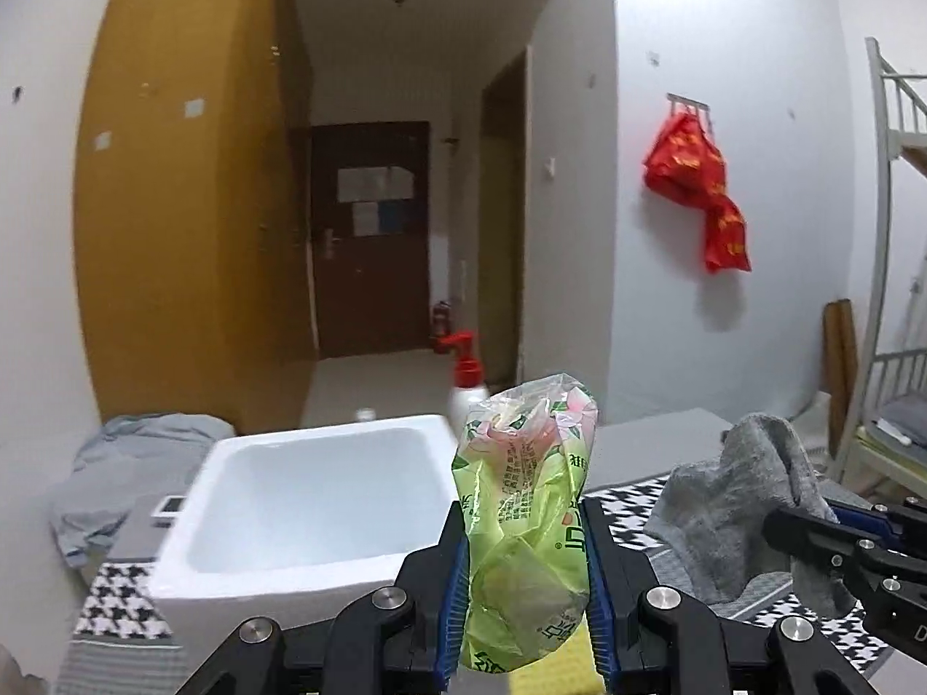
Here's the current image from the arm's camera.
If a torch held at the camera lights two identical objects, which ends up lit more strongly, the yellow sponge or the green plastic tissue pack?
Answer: the green plastic tissue pack
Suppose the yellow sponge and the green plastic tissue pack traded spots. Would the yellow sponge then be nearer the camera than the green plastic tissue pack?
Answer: yes
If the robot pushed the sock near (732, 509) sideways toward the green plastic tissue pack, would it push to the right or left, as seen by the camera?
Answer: left
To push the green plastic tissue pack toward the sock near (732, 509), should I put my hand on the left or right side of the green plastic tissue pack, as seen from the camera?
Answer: left
